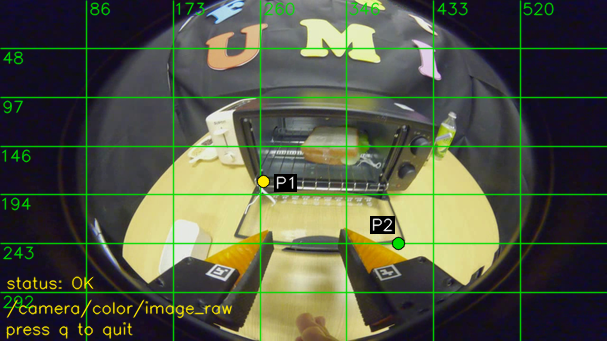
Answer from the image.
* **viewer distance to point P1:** 27.8 cm
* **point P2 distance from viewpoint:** 21.7 cm
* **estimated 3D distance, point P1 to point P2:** 28.0 cm
